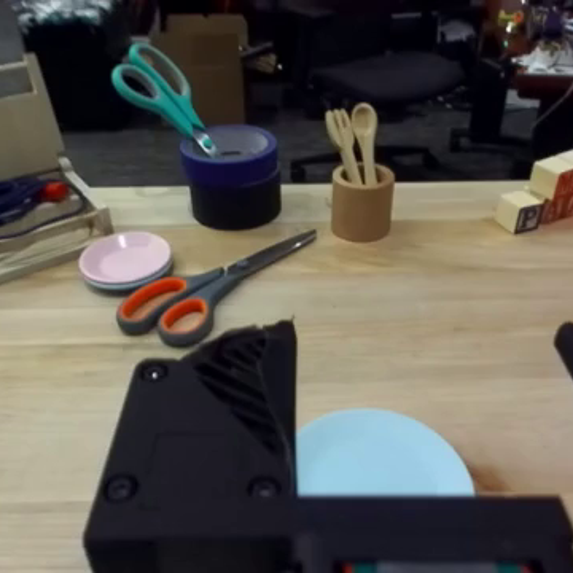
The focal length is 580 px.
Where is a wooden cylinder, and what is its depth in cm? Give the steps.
Position in the image: (362, 204)
Opposite edges: (331, 202), (392, 202)
Size in the image = 392 − 331 = 61 px
Actual size ≈ 5.7 cm
Distance = focal length × actual size ÷ size in the image = 580 × 5.7 ÷ 61 = 54.2 cm
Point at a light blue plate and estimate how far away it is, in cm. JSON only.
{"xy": [373, 452], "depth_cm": 35.3}
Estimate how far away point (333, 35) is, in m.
2.194
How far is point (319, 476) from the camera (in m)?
0.340
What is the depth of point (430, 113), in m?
3.143
